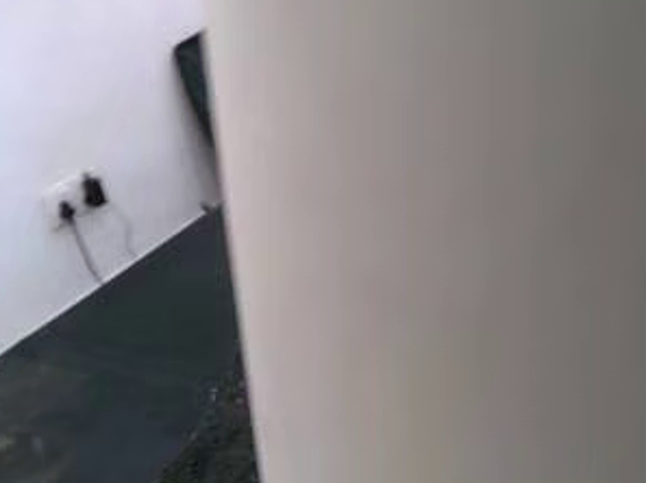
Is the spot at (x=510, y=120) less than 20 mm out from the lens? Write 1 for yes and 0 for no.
0

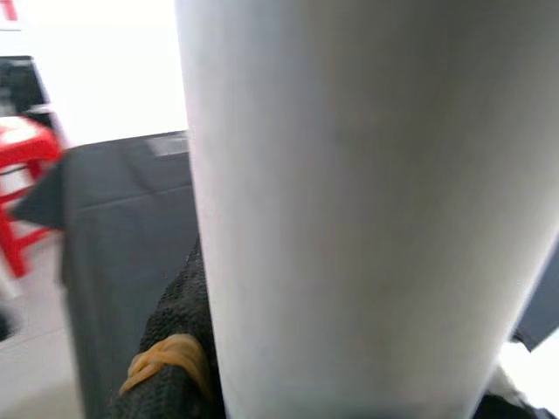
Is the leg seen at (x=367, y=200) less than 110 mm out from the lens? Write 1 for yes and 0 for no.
1

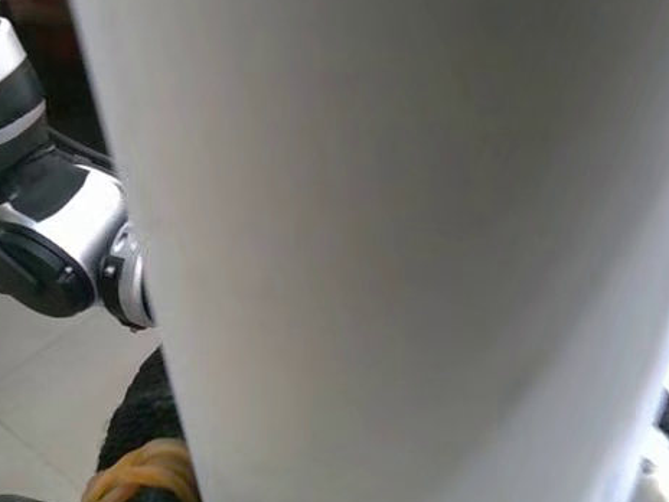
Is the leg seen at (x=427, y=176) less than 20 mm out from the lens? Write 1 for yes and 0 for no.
0

